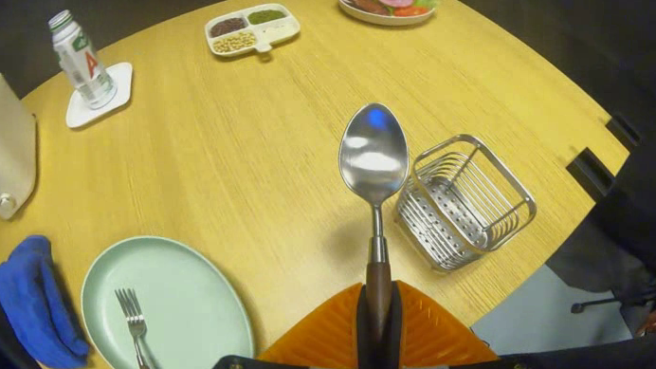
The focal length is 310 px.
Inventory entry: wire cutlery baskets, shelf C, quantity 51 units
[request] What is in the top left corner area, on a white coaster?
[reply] A can
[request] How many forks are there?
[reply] There is one fork.
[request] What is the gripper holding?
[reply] The gripper is holding a spoon with a dark handle.
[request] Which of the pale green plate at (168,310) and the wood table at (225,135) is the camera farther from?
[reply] The wood table.
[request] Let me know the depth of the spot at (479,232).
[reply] 10.4 inches.
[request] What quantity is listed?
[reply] The listed quantity is 51 units.
